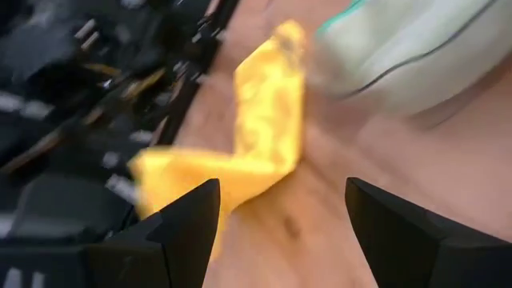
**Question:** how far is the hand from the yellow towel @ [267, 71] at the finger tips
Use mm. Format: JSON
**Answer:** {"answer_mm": 301}

